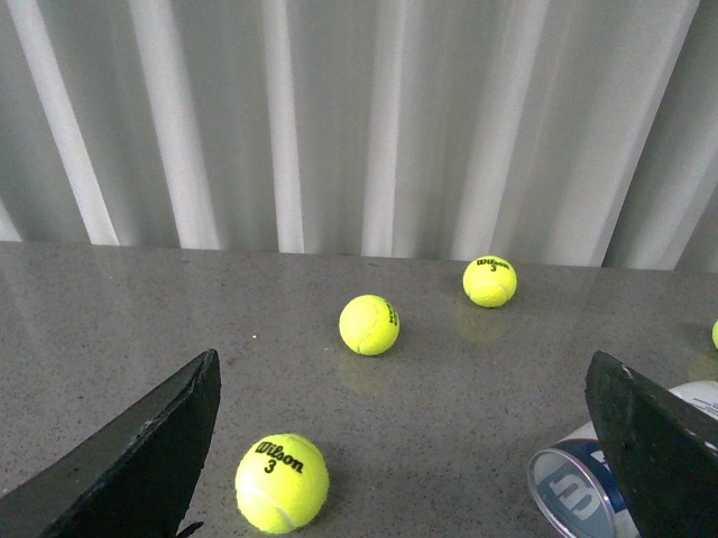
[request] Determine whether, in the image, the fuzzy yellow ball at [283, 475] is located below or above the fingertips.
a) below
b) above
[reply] a
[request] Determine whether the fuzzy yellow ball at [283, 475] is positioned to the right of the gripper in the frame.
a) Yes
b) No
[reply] b
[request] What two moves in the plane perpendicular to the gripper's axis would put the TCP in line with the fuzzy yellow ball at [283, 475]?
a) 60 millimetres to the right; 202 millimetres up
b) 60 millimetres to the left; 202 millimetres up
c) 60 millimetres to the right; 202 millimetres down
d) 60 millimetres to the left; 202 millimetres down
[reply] d
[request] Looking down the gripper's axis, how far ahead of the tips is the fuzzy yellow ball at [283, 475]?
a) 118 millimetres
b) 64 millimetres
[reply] a
